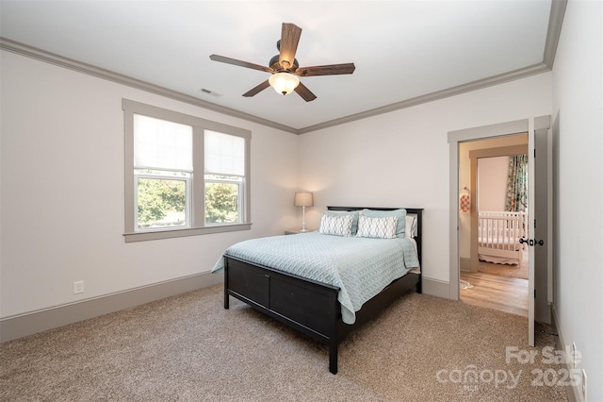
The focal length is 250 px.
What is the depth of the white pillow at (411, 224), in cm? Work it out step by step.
Opposite edges: (411, 214), (411, 238)
True span ≈ 33.6 cm
Span in pixels = 238 - 214 = 24 px
Depth = focal length * true span / span in pixels = 250 * 33.6 / 24 = 350.0 cm
